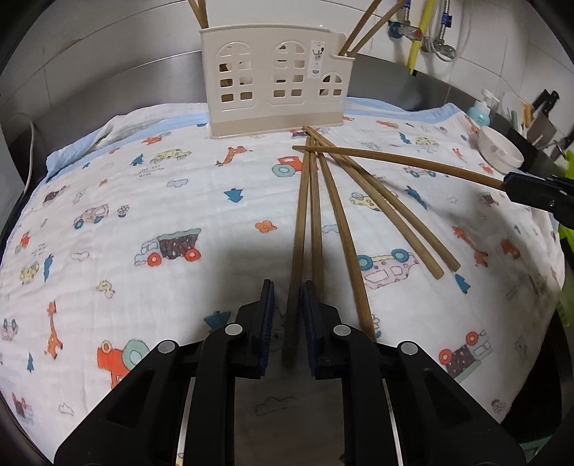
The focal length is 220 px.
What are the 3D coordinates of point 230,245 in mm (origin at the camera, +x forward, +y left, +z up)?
(147, 40, -9)

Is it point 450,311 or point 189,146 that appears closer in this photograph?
point 450,311

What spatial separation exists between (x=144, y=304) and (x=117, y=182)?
6.30 inches

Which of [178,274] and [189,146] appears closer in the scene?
[178,274]

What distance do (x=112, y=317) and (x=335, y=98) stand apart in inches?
13.19

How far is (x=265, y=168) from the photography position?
0.679 feet

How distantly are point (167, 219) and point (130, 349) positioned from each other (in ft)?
0.336

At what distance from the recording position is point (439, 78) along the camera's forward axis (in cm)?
40.2

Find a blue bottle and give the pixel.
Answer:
(479,111)

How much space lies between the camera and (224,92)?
0.207 m

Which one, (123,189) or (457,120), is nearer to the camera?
(123,189)

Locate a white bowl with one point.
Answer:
(500, 149)

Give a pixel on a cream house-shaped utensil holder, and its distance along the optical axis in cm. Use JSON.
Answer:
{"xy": [274, 81], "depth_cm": 21.1}

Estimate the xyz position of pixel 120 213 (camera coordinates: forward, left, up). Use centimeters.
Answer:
(15.7, 15.3, 1.7)

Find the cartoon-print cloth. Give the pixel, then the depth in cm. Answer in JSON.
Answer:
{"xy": [144, 201], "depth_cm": 16.9}

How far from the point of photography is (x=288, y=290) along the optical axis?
0.421 feet

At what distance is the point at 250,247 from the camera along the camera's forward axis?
0.147 meters

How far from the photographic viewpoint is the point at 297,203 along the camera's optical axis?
0.177 meters

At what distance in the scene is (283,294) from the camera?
126 mm

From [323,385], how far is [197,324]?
7.6 centimetres

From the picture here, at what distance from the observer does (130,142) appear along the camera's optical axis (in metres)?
0.248
